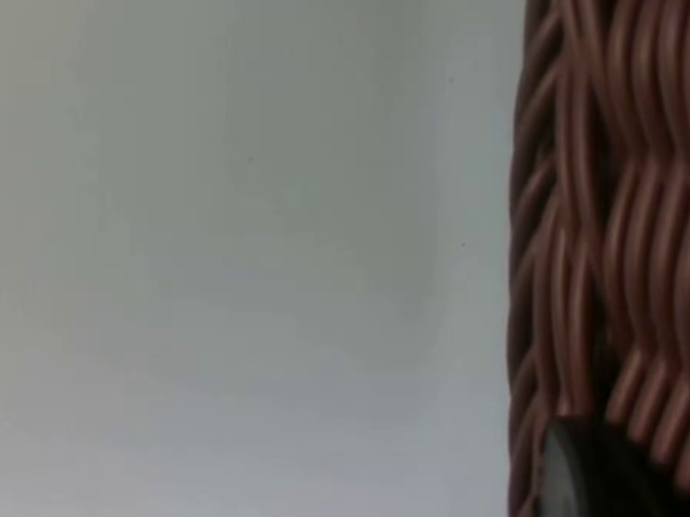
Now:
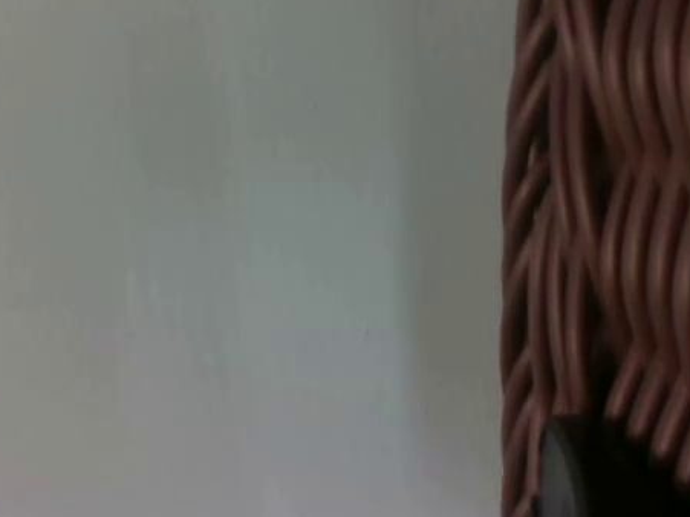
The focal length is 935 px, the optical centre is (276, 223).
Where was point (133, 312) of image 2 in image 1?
[319, 195]
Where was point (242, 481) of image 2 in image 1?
[370, 333]
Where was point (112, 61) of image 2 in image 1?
[333, 27]
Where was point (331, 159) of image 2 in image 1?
[461, 124]
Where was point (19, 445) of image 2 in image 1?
[235, 265]
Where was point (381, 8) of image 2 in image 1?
[509, 29]
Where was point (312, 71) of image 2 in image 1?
[458, 61]
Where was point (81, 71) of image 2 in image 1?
[314, 29]
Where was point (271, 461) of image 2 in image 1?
[392, 325]
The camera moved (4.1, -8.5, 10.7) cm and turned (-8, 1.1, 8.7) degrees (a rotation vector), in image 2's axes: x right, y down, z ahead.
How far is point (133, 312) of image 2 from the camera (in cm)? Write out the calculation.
In image 1: (319, 195)
Lens distortion: small
Without the rotation = (319, 195) rotated by (8, -1.1, -8.7) degrees = (287, 59)
Disparity in y = 59 - 312 = -253 px
Pixels from centre = 59 - 223 = -164 px
Depth = (focal length * move down - pixels from centre * move ahead) / disparity = (935 * (-8.5) - (-164) * 10.7) / (-253) = (-7947.5 - (-1754.8)) / (-253) = -6192.7 / (-253) = 24.5 cm
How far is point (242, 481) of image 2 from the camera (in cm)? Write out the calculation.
In image 1: (370, 333)
Lens distortion: small
Without the rotation = (370, 333) rotated by (8, -1.1, -8.7) degrees = (357, 188)
Disparity in y = 188 - 481 = -293 px
Pixels from centre = 188 - 223 = -35 px
Depth = (focal length * move down - pixels from centre * move ahead) / disparity = (935 * (-8.5) - (-35) * 10.7) / (-293) = (-7947.5 - (-374.5)) / (-293) = -7573 / (-293) = 25.8 cm
